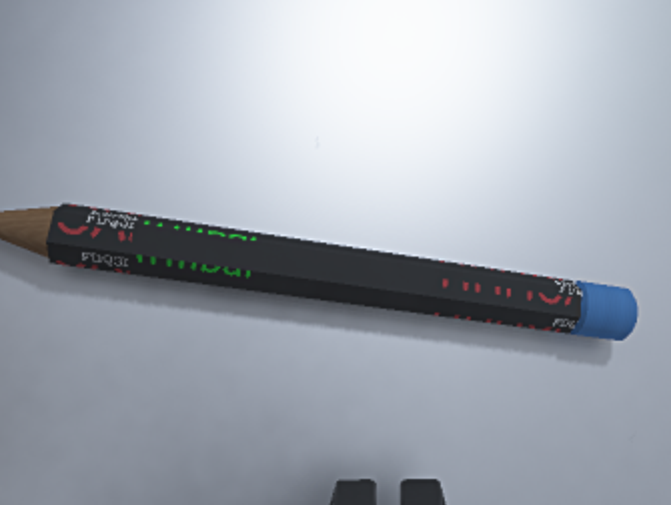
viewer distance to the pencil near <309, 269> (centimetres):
12.0
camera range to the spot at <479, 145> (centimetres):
13.9
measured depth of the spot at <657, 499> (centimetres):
12.9
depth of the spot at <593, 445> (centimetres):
12.9
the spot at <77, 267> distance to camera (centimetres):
12.5
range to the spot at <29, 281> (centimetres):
12.4
